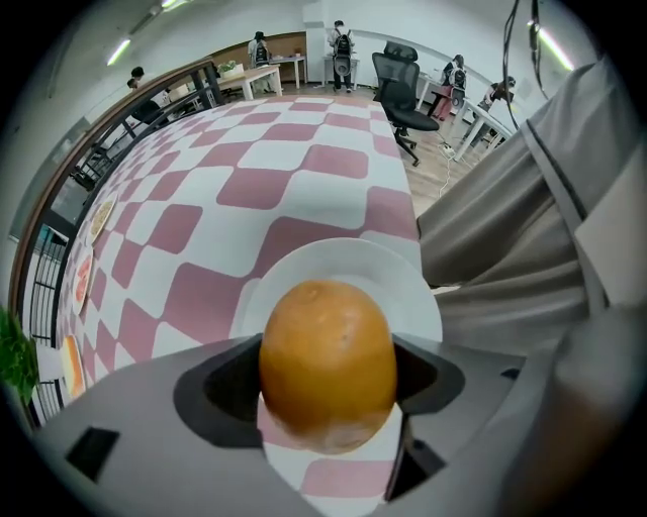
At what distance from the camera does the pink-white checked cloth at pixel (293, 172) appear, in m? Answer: 0.167 metres.
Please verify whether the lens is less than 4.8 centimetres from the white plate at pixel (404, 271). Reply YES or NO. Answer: NO.
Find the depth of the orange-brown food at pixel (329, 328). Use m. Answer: 0.077 metres.
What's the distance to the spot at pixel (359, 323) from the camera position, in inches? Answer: 3.1 inches.
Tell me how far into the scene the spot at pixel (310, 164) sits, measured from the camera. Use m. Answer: 0.173 metres.
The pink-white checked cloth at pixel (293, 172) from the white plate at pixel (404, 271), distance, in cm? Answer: 16.2 centimetres.
